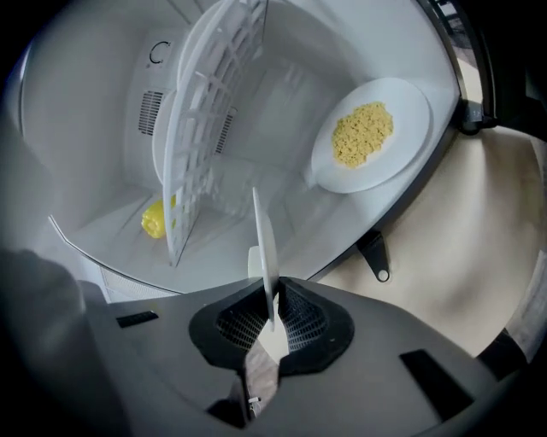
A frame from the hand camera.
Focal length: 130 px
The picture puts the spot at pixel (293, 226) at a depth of 19.7 centimeters.
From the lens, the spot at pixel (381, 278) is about 9.8 centimeters away.
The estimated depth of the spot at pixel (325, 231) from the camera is 14.5 centimeters.
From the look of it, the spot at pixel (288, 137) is 22.0 centimeters from the camera.
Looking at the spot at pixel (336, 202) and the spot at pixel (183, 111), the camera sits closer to the spot at pixel (183, 111).
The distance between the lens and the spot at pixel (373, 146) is 9.5 centimeters.
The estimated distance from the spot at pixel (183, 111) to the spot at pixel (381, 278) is 22.0 centimeters.
